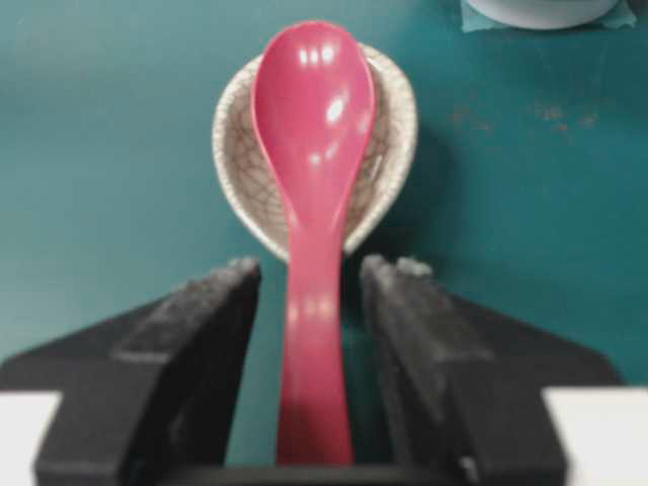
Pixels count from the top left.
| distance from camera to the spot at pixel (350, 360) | 18.3 cm |
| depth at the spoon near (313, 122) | 20.5 cm |
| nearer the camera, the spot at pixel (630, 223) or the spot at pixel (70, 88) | The spot at pixel (630, 223) |
